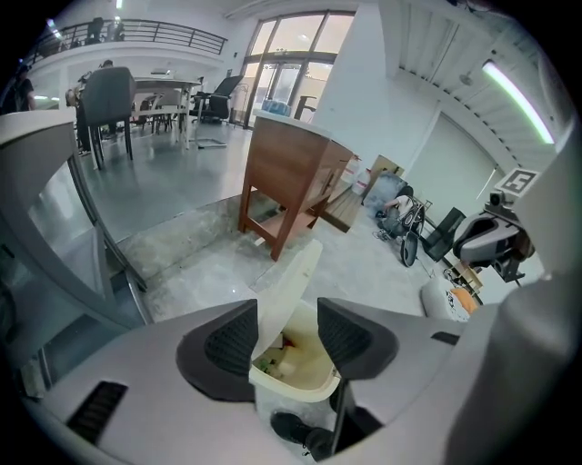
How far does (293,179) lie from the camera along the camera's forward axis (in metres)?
0.571

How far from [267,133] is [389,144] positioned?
2970 mm

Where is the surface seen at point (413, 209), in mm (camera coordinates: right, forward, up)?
(1789, 1547, 353)

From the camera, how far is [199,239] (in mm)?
718

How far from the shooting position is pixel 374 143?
7.370ft

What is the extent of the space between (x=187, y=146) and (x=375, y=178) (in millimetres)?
3152

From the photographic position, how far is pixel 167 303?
0.491m

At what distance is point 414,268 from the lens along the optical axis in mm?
1460

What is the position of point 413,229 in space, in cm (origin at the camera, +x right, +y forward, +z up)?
(179.0, 156.4, 6.6)

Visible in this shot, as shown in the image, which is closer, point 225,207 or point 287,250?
point 225,207

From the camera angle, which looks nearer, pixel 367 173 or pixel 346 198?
pixel 346 198

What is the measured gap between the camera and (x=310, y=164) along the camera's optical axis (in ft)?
1.643

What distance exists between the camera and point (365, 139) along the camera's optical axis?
2309mm

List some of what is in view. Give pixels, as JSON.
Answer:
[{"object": "bin", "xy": [296, 372]}, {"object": "lid", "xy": [294, 278]}]

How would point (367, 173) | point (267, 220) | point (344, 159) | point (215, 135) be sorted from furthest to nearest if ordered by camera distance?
point (367, 173) > point (215, 135) > point (267, 220) > point (344, 159)

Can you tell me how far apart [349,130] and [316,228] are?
8.584ft

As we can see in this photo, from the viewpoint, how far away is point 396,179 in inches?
76.06

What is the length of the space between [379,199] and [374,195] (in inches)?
4.81
